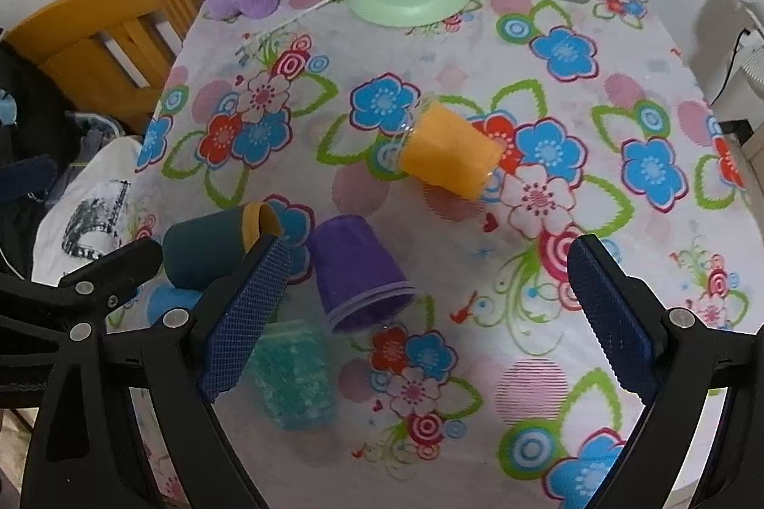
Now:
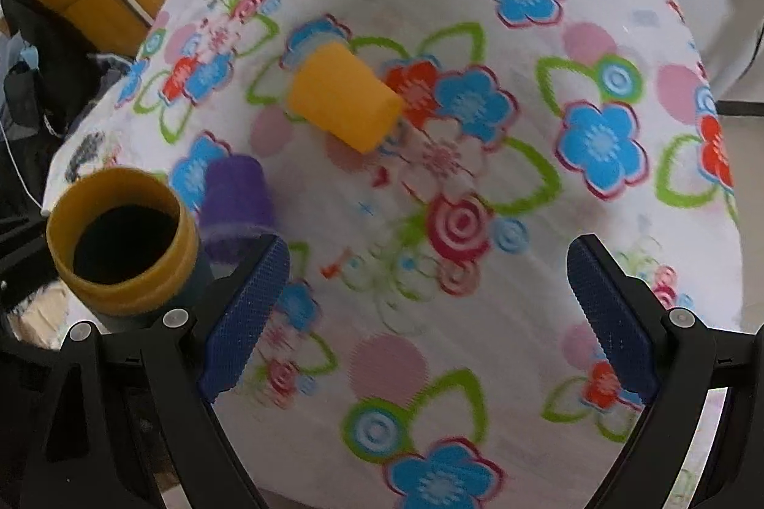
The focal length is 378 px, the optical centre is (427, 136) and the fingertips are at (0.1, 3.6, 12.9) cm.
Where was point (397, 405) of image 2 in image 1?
[546, 419]
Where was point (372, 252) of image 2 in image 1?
[497, 289]
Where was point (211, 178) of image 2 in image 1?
[322, 243]
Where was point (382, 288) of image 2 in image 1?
[513, 319]
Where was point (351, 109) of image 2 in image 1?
[466, 162]
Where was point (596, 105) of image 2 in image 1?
[642, 141]
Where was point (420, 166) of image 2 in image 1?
[522, 207]
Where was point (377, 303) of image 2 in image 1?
[511, 334]
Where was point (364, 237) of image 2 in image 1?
[487, 278]
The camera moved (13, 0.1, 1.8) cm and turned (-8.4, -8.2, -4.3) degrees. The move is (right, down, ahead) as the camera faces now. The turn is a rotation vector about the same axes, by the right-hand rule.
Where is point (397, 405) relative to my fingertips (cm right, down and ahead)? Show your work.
In image 1: (546, 419)
Lens distortion: too large to triangulate
Depth by eye ~ 21.7 cm
Right of the camera ~ -2.1 cm
Down from the camera ~ 19.1 cm
Offset = (right, down, depth) - fingertips = (-2.1, 19.1, 21.7) - (0.1, 3.6, 12.9) = (-2.2, 15.5, 8.8) cm
Between the fingers? no
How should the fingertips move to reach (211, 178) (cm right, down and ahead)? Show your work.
In image 1: (322, 243)
Lens distortion: too large to triangulate
Depth by eye ~ 25.5 cm
Right of the camera ~ -16.6 cm
Down from the camera ~ 3.3 cm
Offset = (right, down, depth) - fingertips = (-16.6, 3.3, 25.5) - (0.1, 3.6, 12.9) = (-16.7, -0.3, 12.6) cm
Between the fingers? no
